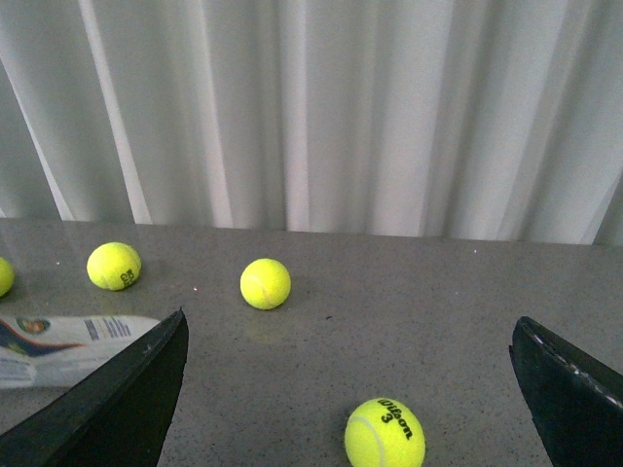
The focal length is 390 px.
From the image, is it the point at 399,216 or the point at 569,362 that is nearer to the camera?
the point at 569,362

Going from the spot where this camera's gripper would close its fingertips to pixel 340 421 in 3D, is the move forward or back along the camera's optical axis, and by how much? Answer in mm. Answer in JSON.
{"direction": "forward", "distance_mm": 276}

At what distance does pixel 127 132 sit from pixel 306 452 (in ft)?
1.77

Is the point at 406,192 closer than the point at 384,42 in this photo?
No

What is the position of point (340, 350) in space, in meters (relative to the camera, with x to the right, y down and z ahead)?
(0.034, 0.134, 0.460)

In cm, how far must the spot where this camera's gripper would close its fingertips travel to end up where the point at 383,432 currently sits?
24.5

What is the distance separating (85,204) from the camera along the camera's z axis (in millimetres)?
732

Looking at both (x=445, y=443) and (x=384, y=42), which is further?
(x=384, y=42)

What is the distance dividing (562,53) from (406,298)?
41.4 centimetres

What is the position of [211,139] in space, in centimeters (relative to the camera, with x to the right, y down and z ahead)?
(-16.3, -16.1, 62.9)

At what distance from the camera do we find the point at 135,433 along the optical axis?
0.08 m

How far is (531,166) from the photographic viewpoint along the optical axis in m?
0.65

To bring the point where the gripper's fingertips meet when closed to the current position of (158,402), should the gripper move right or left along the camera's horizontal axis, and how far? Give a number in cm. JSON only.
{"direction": "left", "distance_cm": 4.1}

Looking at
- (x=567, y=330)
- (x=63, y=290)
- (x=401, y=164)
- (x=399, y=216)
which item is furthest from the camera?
(x=399, y=216)

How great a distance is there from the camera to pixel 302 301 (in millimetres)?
543

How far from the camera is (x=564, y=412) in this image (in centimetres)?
8.1

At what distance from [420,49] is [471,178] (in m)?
0.24

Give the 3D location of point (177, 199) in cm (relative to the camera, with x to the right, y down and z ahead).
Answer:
(-25.2, -7.2, 72.6)

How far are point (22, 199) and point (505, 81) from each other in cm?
89.9

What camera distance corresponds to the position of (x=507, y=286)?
0.58 m

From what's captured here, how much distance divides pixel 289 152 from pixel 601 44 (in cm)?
48.2

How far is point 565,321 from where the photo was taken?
51.5cm

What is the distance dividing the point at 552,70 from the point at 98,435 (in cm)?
67.9

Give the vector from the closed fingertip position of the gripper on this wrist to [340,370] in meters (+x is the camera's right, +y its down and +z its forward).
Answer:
(0.024, 0.126, 0.334)

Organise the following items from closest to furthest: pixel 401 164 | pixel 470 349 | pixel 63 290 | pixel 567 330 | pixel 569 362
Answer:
pixel 569 362, pixel 470 349, pixel 567 330, pixel 63 290, pixel 401 164

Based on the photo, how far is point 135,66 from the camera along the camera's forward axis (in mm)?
584

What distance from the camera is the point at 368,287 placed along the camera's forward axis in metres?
0.57
